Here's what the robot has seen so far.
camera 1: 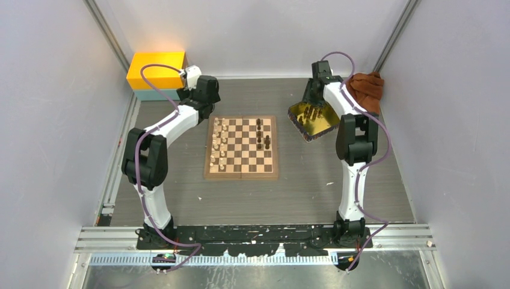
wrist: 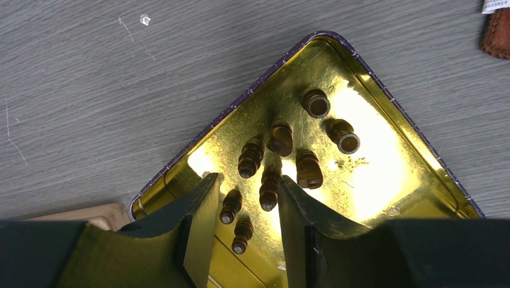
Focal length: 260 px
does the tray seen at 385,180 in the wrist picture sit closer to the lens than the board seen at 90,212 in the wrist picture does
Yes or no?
yes
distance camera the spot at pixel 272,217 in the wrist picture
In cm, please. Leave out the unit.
21.8
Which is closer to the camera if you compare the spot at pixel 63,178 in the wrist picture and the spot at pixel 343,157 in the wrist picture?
spot at pixel 343,157 in the wrist picture
